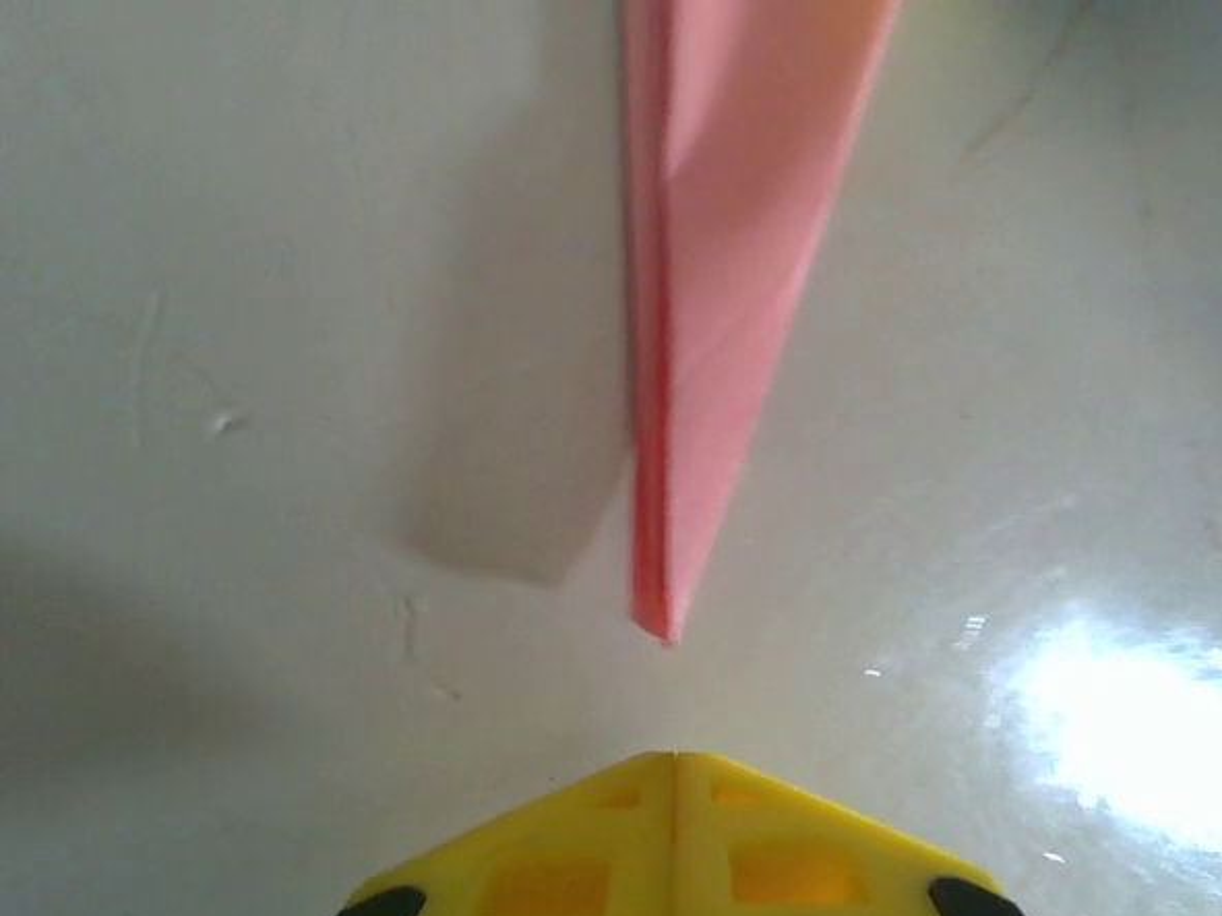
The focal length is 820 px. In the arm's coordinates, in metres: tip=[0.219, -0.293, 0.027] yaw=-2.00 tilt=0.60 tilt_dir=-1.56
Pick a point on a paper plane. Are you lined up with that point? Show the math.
Paper plane: pixel (714, 311)
Spot straight below the gripper: (625, 752)
Gap right in the image ≈ 0.011 m
Gap up in the image ≈ 0.055 m
Image right, in the arm's axes = (cos(yaw), sin(yaw)) = (cos(-2.00), sin(-2.00)) = (-0.416, -0.909)
Image up, in the arm's axes = (-sin(yaw), cos(yaw)) = (0.909, -0.416)
Move = gap right · image right + gap up · image up = 0.011 · (-0.416, -0.909) + 0.055 · (0.909, -0.416) = (0.045, -0.033) m
New position = tip + move = (0.219, -0.293) + (0.045, -0.033) = (0.264, -0.326) m
Distance to move = √(0.045² + (-0.033)²) = 0.056 m
Lined up (within 0.02 m)? 0.056 ≥ 0.02, so no
